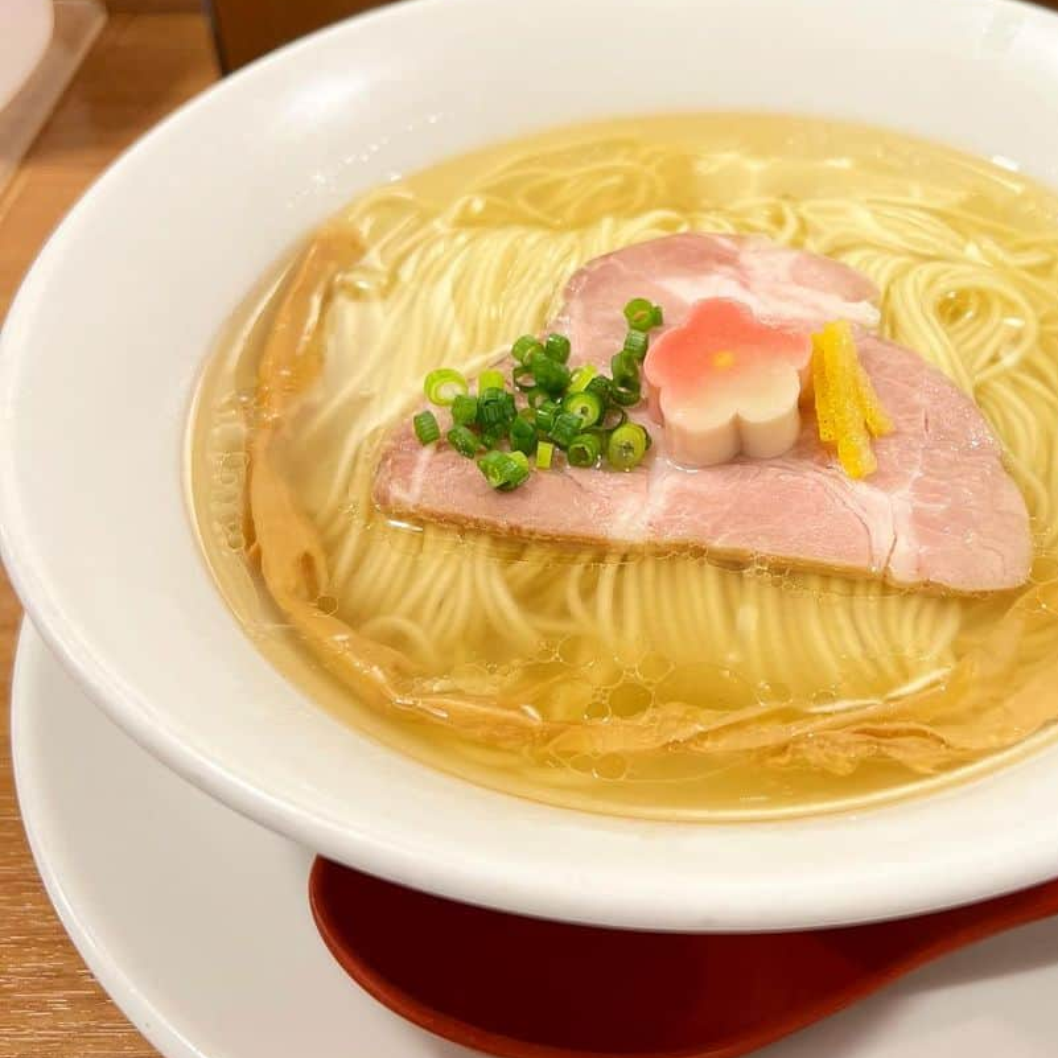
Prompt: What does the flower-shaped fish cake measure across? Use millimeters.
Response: Close to 26 millimeters.

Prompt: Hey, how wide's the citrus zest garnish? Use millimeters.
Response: Something like 10 millimeters.

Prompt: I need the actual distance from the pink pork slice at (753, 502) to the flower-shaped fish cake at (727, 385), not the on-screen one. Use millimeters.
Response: Close to 20 millimeters.

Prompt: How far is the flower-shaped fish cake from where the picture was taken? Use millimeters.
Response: I'd estimate 359 millimeters.

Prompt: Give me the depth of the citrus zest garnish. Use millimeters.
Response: Estimated at 366 millimeters.

